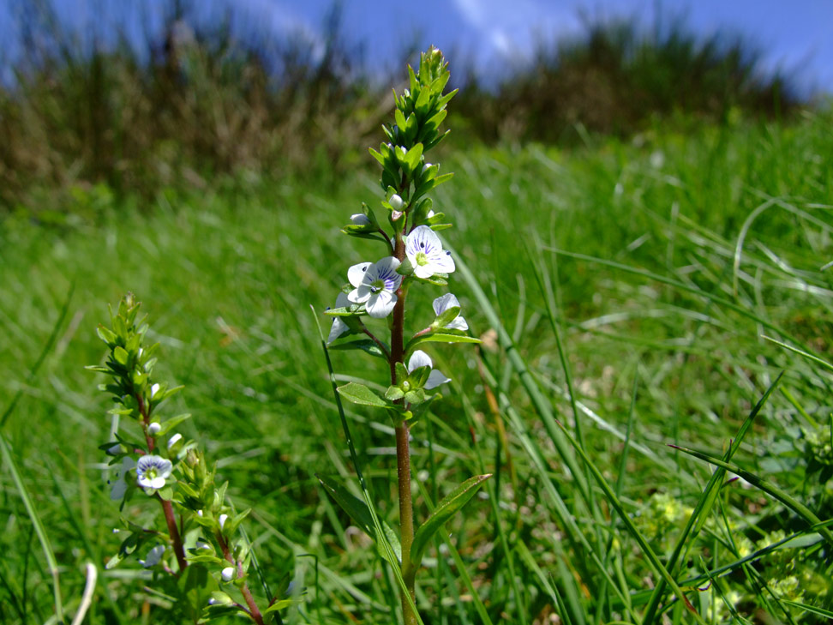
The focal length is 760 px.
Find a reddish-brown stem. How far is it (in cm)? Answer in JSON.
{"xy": [164, 502], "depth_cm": 11.5}
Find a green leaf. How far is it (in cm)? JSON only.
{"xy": [443, 515], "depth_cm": 10.1}
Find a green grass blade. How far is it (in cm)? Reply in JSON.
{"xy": [525, 375], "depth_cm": 13.4}
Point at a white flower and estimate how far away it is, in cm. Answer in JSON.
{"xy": [375, 285], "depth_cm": 10.6}
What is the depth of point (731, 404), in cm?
17.4
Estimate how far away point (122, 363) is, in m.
0.11
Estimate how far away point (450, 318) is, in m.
0.11
